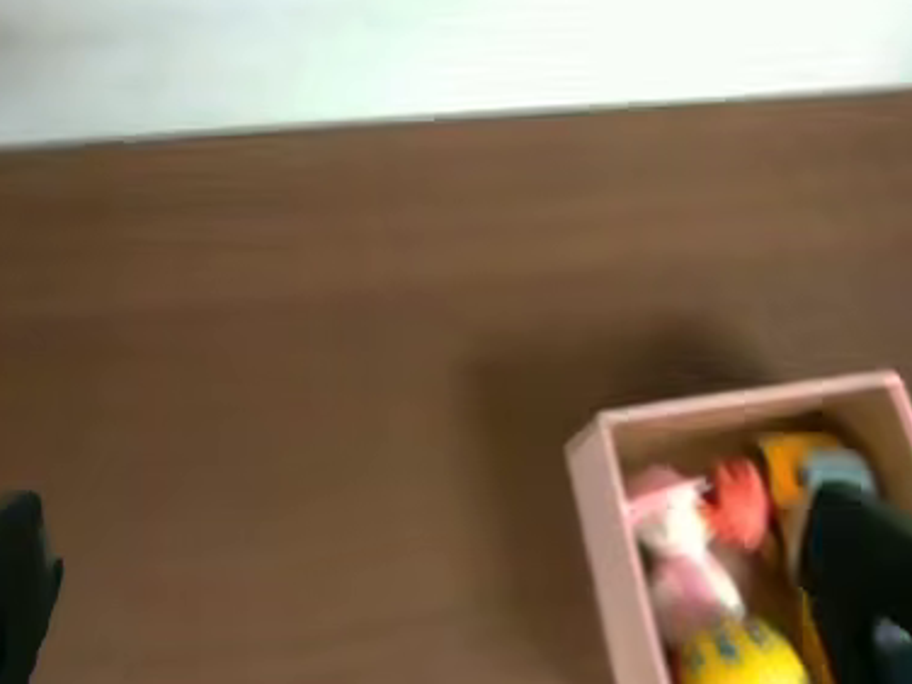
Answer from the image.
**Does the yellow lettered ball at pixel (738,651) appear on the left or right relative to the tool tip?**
Right, that's it.

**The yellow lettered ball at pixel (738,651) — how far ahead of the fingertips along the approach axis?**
20.8 centimetres in the pointing direction.

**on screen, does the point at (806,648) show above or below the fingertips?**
In the image, the point at (806,648) is below the fingertips.

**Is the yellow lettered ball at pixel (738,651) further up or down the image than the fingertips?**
In the image, the yellow lettered ball at pixel (738,651) appears further down.

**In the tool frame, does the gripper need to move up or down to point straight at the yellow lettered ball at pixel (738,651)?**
It's down in the gripper's frame.

